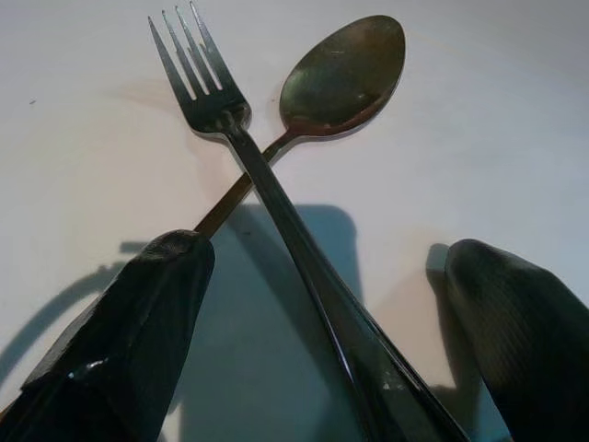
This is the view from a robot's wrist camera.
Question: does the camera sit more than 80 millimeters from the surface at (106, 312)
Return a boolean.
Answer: false

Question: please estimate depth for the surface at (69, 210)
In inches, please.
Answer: about 5.1 inches

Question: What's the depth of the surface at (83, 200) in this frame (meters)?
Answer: about 0.131 meters

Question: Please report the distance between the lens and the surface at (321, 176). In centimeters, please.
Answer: about 13.0 centimeters

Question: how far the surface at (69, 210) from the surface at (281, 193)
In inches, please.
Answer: about 3.0 inches

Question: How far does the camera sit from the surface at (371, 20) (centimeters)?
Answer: about 15.7 centimeters

